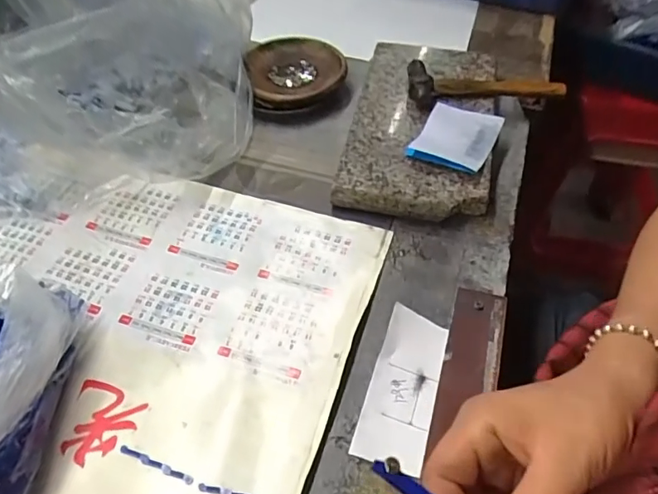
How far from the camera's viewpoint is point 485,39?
0.63 m

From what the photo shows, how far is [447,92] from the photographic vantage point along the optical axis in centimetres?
50.3

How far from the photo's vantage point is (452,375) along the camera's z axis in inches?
13.44

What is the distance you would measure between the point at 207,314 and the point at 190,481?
0.385 ft

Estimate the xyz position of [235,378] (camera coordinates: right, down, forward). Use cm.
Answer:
(-6.4, 9.0, 34.5)

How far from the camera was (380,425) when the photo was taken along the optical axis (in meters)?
0.32

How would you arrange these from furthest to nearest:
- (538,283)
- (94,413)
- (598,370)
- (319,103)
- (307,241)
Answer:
(538,283), (319,103), (307,241), (94,413), (598,370)

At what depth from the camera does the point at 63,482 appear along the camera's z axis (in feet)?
1.00

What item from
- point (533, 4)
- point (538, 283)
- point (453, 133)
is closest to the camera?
point (453, 133)

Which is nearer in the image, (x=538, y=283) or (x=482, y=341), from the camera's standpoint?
(x=482, y=341)

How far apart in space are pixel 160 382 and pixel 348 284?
0.15 m

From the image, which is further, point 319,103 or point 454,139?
point 319,103

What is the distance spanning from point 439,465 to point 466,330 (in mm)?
132

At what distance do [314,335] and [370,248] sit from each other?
9.4 cm

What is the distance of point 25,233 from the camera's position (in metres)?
0.43

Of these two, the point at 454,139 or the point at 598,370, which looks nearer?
the point at 598,370

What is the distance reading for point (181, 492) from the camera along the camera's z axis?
0.980ft

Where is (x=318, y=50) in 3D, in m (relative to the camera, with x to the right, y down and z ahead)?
(-0.012, -0.223, 0.570)

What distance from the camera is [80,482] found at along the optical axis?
30.5 cm

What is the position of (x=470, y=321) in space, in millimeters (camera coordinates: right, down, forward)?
(103, 54, 366)

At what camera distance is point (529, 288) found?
1018 mm

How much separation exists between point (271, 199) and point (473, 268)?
0.18m

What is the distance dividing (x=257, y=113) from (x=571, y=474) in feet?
1.40
